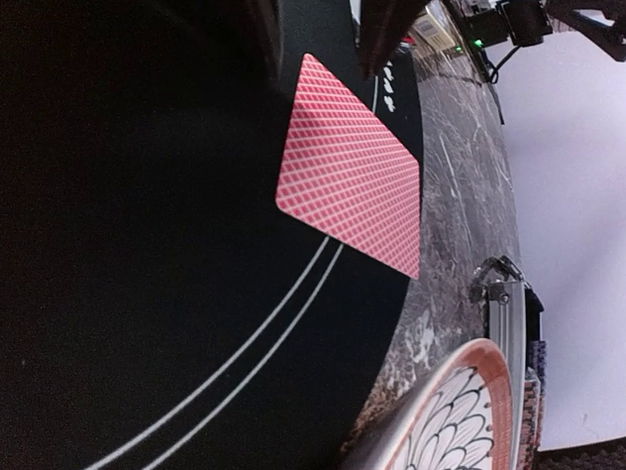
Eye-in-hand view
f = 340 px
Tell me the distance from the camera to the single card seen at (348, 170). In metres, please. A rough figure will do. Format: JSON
{"value_m": 0.12}
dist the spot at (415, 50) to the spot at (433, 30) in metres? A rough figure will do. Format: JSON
{"value_m": 0.04}
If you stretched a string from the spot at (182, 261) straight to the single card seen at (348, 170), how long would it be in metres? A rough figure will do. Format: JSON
{"value_m": 0.07}
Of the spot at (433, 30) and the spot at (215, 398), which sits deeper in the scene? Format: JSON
{"value": "spot at (433, 30)"}
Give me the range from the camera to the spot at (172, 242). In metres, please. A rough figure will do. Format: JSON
{"value_m": 0.07}
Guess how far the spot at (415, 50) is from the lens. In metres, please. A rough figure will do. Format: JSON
{"value_m": 0.22}
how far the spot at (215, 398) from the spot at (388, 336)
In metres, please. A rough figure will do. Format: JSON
{"value_m": 0.08}
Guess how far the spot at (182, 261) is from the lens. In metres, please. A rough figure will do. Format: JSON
{"value_m": 0.07}
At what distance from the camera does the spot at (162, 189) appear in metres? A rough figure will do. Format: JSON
{"value_m": 0.07}
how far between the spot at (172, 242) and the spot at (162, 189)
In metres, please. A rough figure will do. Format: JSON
{"value_m": 0.01}
